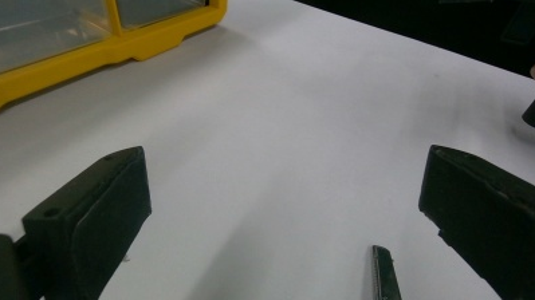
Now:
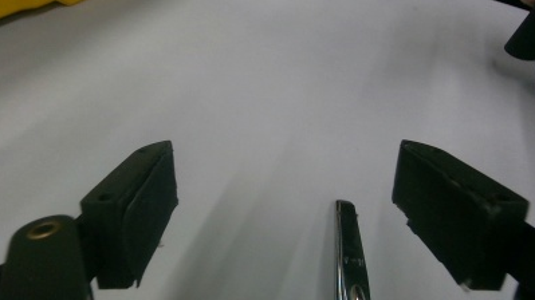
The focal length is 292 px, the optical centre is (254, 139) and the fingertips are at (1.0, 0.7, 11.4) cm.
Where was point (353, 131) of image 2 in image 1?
[385, 184]
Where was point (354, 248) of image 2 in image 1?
[392, 290]
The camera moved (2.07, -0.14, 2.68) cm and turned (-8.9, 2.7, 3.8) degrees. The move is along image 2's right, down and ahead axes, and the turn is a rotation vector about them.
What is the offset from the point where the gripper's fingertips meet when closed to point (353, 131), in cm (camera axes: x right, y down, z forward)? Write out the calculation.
Same point in image 1: (385, 184)
Lens distortion: small
Corrected for the turn = (385, 184) rotated by (8.9, -2.7, -3.8) degrees = (369, 130)
Disparity in x = 369 - 353 = 16 px
Pixels from centre = 369 - 254 = 115 px
Depth = (focal length · move right - pixels from centre · move ahead) / disparity = (292 · 2.07 - 115 · 2.68) / 16 = (604.44 - 308.2) / 16 = 296.24 / 16 = 18.5 cm
Right of the camera = (x - centre x) · depth / focal length = (353 - 254) · 18.5 / 292 = 6.3 cm
Down from the camera = (y - centre y) · depth / focal length = (131 - 139) · 18.5 / 292 = -0.5 cm
From the fingertips = (right, down, depth) - fingertips = (6.3, -0.5, 18.5) - (1.0, 0.7, 11.4) = (5.3, -1.2, 7.1) cm
If I closed now, would that point be between the fingertips? no
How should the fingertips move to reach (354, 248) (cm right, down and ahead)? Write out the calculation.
Same point in image 1: (392, 290)
Lens distortion: small
Corrected for the turn = (392, 290) rotated by (8.9, -2.7, -3.8) degrees = (375, 226)
Disparity in y = 226 - 248 = -22 px
Pixels from centre = 226 - 139 = 87 px
Depth = (focal length · move down - pixels from centre · move ahead) / disparity = (292 · (-0.14) - 87 · 2.68) / (-22) = (-40.88 - 233.16) / (-22) = -274.04 / (-22) = 12.5 cm
Right of the camera = (x - centre x) · depth / focal length = (354 - 254) · 12.5 / 292 = 4.3 cm
Down from the camera = (y - centre y) · depth / focal length = (248 - 139) · 12.5 / 292 = 4.7 cm
From the fingertips = (right, down, depth) - fingertips = (4.3, 4.7, 12.5) - (1.0, 0.7, 11.4) = (3.3, 4.0, 1.1) cm
If I closed now, would that point be between the fingertips? no
